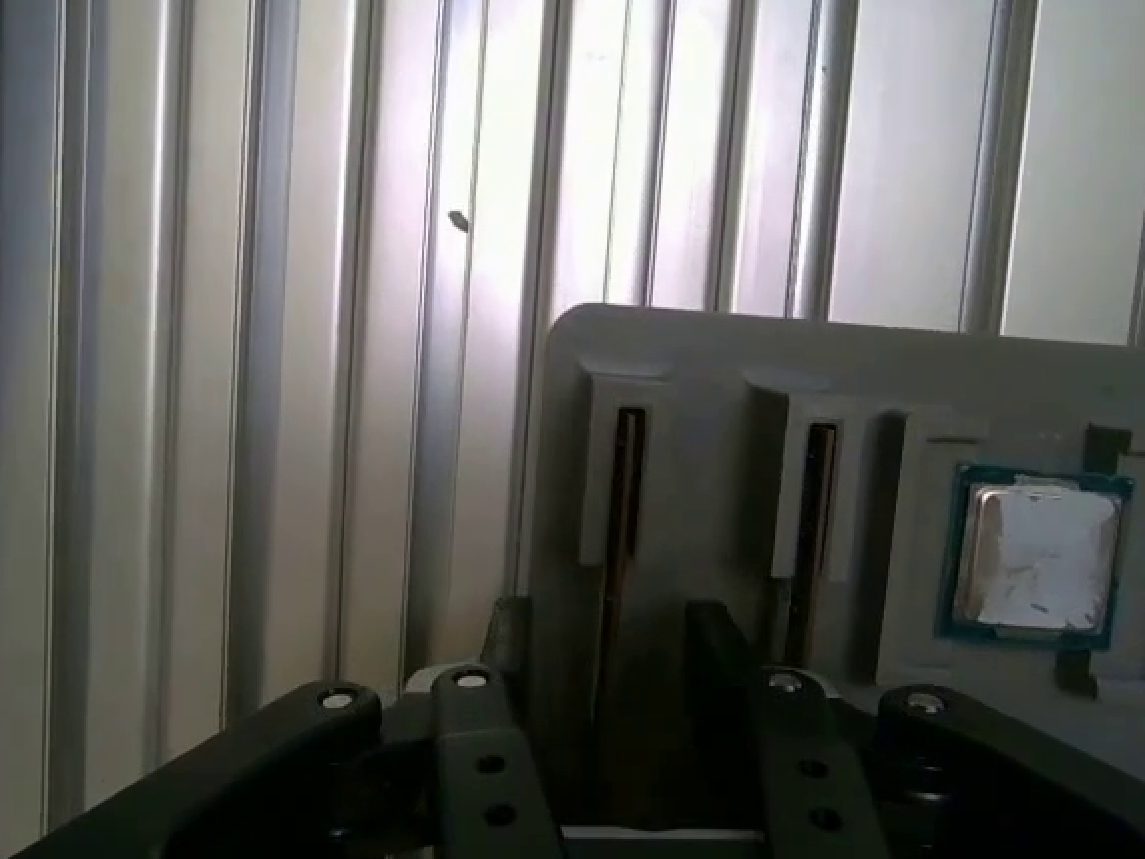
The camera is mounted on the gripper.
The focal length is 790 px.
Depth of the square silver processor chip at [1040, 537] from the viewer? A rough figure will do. I'd estimate 16 centimeters.
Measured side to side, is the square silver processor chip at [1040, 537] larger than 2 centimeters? Yes.
